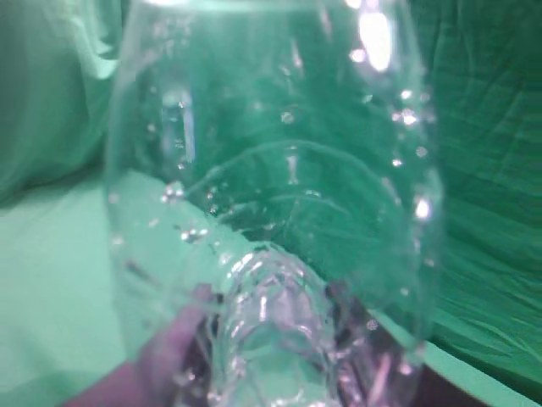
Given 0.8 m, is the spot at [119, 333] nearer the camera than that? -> Yes
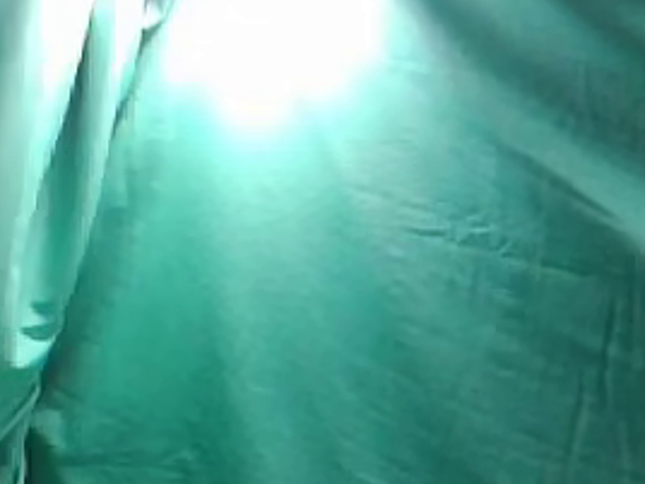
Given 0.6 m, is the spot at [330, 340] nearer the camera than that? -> No
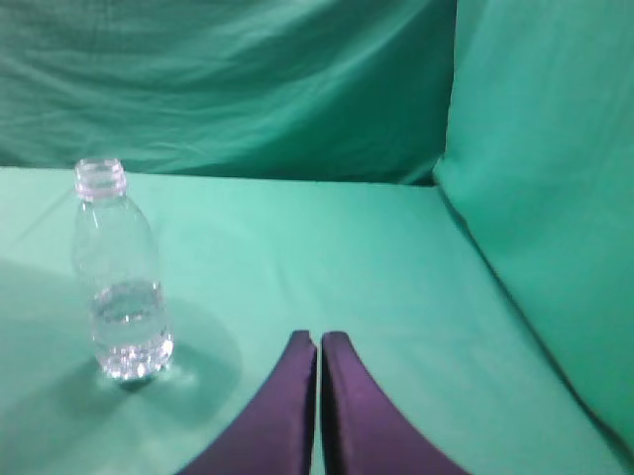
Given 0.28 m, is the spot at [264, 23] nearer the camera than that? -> No
